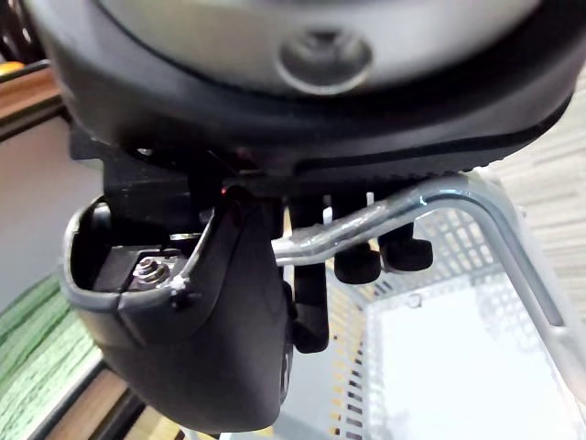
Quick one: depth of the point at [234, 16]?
~1.5 in

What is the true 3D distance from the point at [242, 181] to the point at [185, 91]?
~1.1 in

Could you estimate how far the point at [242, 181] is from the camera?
~2.8 in

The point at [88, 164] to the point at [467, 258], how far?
~16.7 in

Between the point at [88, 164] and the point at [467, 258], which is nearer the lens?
The point at [88, 164]

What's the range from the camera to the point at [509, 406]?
~10.5 in

